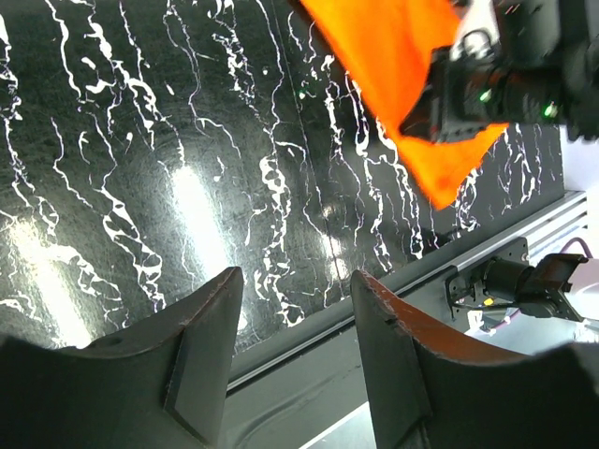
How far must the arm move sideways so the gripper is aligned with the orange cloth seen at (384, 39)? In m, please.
right by 0.101
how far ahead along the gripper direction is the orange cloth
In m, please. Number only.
0.379
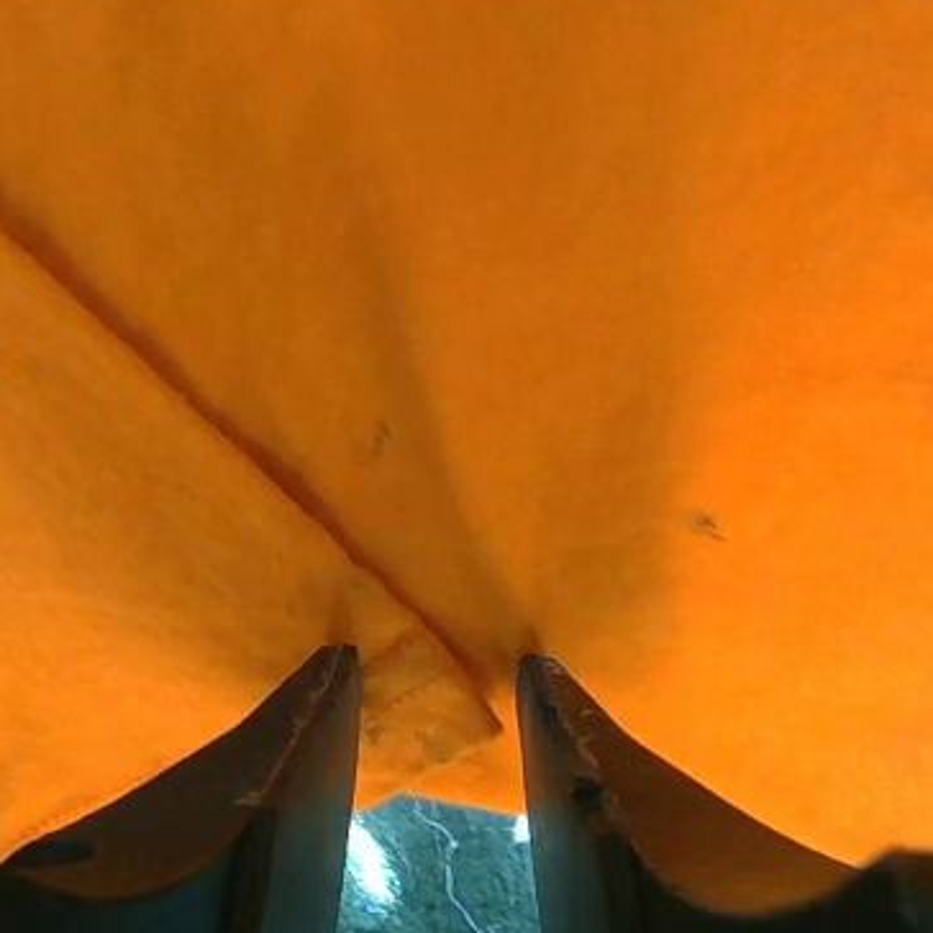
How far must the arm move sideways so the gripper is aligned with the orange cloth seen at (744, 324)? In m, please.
right by 0.036
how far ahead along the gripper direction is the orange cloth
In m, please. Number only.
0.014
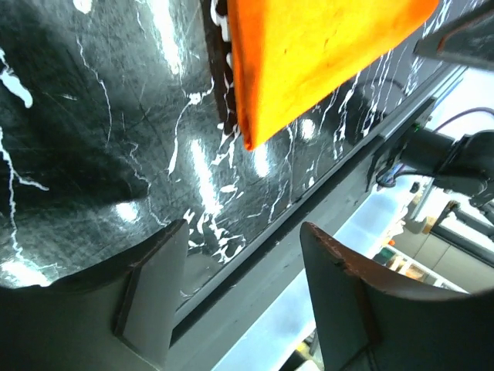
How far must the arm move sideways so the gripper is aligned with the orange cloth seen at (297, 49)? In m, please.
right by 0.027
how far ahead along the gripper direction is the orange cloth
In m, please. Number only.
0.076
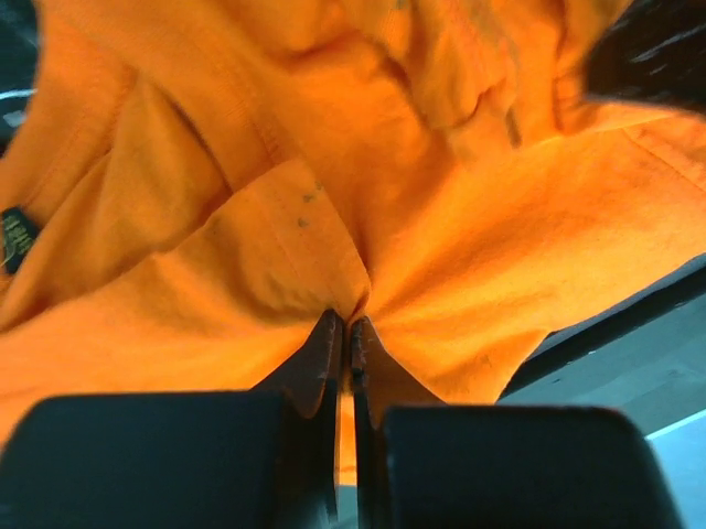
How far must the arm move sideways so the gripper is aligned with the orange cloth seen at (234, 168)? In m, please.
left by 0.036
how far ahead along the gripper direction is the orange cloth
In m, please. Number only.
0.030
